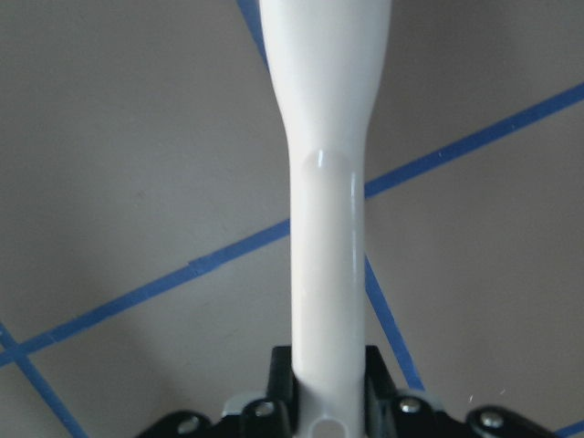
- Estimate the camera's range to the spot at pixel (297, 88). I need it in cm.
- around 13.6 cm
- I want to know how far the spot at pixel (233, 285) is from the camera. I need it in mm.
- around 277 mm
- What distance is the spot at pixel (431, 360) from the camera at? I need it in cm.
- around 30.1 cm
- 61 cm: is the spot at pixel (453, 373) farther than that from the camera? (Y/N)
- N
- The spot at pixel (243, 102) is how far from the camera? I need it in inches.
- around 9.6 in
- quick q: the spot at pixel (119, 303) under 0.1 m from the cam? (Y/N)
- N
